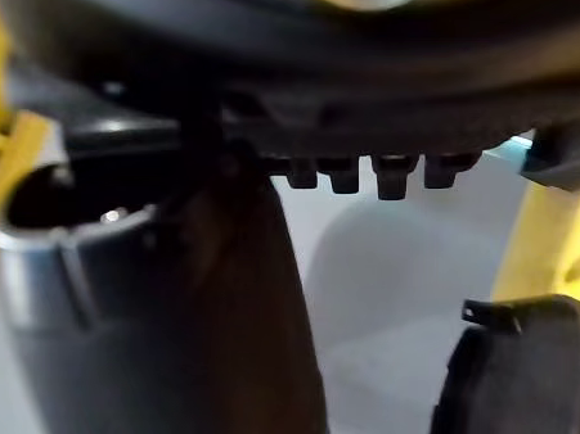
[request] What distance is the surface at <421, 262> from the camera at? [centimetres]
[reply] 15.2 centimetres
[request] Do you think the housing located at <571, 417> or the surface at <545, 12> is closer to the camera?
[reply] the surface at <545, 12>
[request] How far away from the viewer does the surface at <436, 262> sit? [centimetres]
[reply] 15.0 centimetres
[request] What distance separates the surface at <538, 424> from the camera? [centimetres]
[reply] 9.3 centimetres
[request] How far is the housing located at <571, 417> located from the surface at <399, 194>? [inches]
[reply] 3.1 inches
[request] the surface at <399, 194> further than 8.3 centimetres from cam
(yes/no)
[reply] yes
